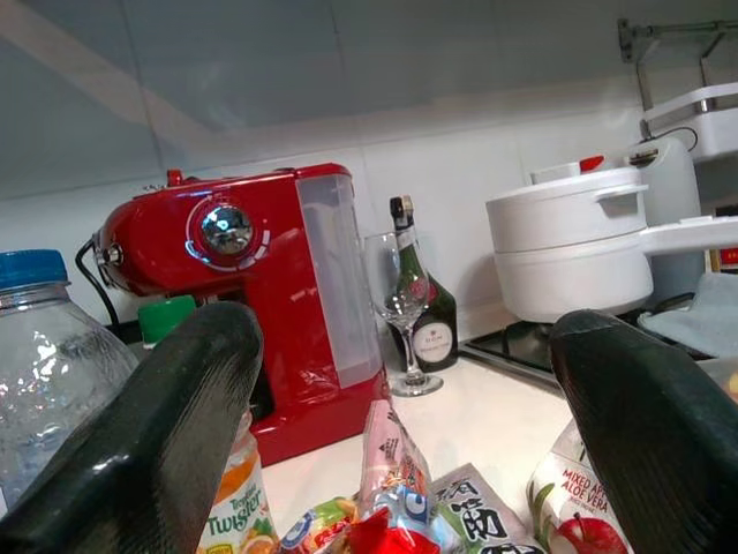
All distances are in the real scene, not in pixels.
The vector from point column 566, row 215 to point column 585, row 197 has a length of 2.8 cm.
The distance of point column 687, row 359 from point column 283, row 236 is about 41.4 cm.
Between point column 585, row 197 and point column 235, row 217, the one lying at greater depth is point column 585, row 197.
